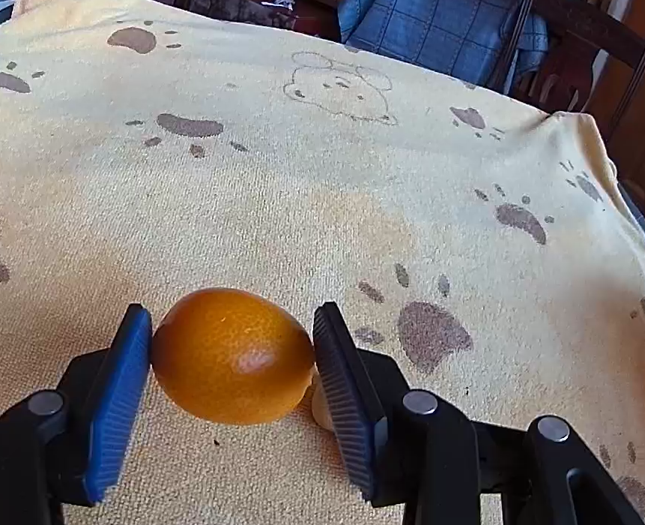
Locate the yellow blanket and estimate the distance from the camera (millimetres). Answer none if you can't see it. (237, 166), 244mm
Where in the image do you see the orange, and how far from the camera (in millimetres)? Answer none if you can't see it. (234, 356), 113mm
